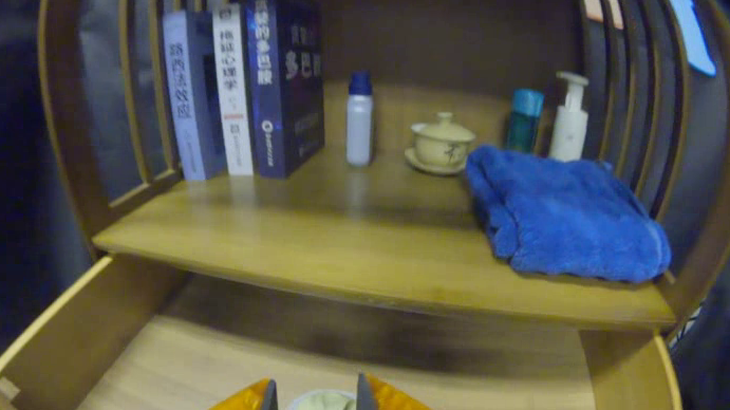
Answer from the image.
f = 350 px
So how far away from us is the lidded teacup near 443,144 in this picture? -> ~0.400 m
Depth comparison between the spot at 219,155 and the wooden drawer near 89,334: which is farther? -> the spot at 219,155
From the camera's point of view, is the white bottle near 359,120 or the folded blue towel near 564,218 farther away? -> the white bottle
Range to the spot at 56,222? -> ~0.468 m
